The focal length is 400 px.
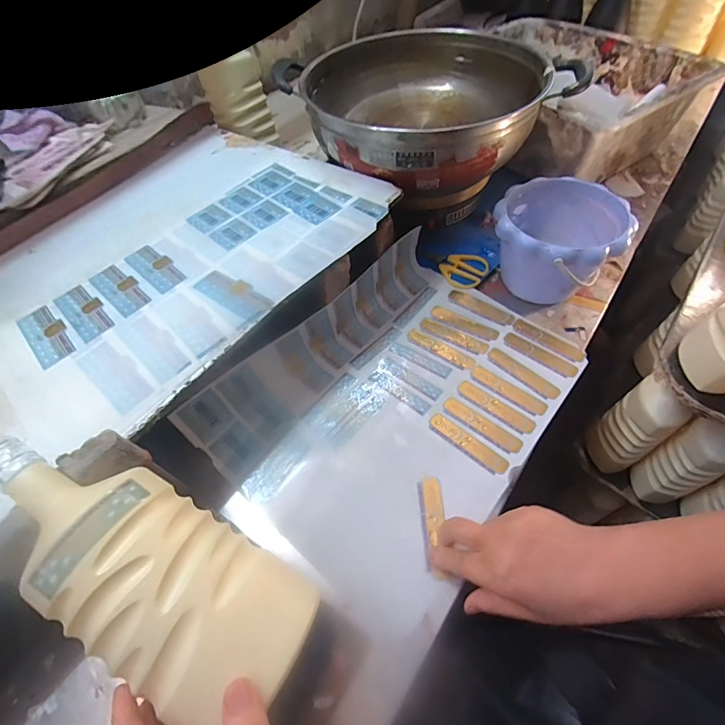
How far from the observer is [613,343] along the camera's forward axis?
1.155 m

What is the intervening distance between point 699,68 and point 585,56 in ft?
0.678

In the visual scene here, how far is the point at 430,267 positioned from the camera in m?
0.598

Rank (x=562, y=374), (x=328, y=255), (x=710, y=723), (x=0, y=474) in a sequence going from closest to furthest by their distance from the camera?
(x=710, y=723), (x=0, y=474), (x=328, y=255), (x=562, y=374)

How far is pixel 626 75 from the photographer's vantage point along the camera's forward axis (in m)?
0.747

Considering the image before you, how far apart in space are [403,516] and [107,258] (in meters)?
0.455

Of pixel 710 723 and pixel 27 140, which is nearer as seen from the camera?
pixel 710 723

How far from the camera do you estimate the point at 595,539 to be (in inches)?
12.04

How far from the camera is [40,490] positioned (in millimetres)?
275

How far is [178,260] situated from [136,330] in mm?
103

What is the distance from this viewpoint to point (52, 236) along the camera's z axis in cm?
52.5

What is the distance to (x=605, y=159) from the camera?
0.637 meters

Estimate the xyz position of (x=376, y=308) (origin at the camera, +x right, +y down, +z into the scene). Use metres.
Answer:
(0.019, -0.076, 0.560)

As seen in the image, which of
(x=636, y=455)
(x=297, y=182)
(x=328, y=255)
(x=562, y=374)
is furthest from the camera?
(x=636, y=455)

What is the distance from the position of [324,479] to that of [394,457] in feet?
0.258

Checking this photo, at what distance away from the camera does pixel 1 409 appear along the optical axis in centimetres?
36.8

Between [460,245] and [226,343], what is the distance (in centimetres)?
40.7

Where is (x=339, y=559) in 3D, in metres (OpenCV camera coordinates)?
(-0.022, 0.191, 0.388)

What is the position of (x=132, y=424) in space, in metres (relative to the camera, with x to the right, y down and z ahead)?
(-0.196, 0.053, 0.342)

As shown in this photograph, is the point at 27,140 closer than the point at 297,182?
No

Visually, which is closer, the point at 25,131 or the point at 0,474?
the point at 0,474

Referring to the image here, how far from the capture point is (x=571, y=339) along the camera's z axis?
20.33 inches

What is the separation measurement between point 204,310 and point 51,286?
210 millimetres
